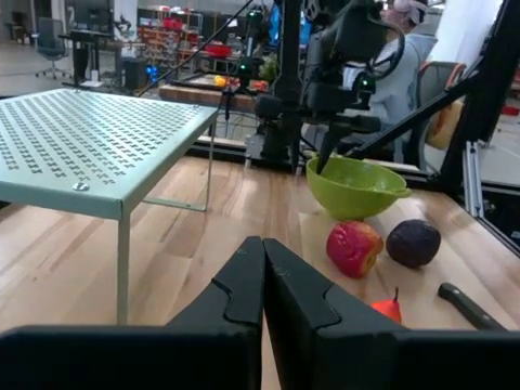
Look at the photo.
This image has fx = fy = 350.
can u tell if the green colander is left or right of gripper right
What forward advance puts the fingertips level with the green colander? 368 mm
